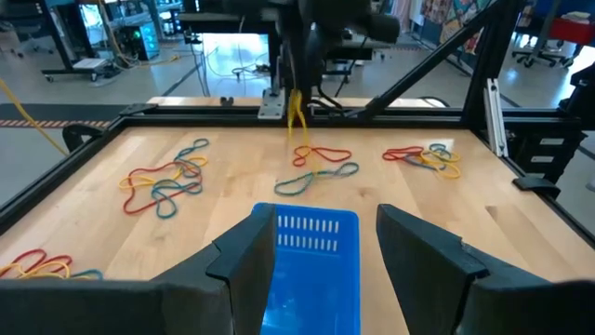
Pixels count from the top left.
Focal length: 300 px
Query: From the tips of the fingers, how far is it to the blue basket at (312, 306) (centimeters)? Just the number.
Result: 21.3
